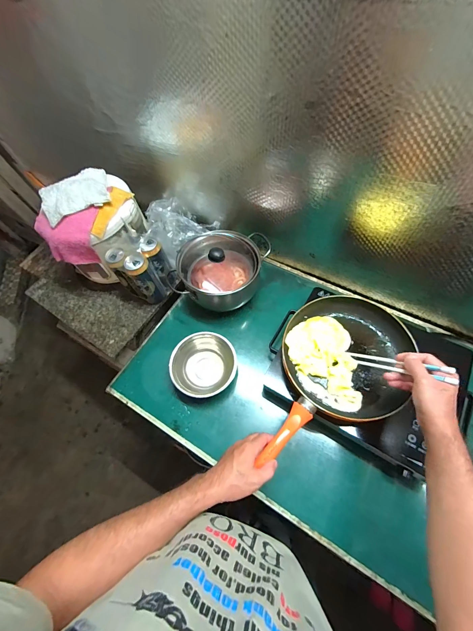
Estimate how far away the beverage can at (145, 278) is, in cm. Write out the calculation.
Edge pixels: (129, 255), (159, 303)
Real span: about 16.5 cm
Span in the image = sqrt((159 - 129)^2 + (303 - 255)^2) = 57 px
Focal length: about 270 px
Distance = focal length * real span / span in the image = 270 * 16.5 / 57 = 78.2 cm
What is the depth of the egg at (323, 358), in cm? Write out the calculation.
Edge pixels: (316, 316), (344, 412)
Real span: about 23.0 cm
Span in the image = sqrt((344 - 316)^2 + (412 - 316)^2) = 100 px
Distance = focal length * real span / span in the image = 270 * 23.0 / 100 = 62.1 cm
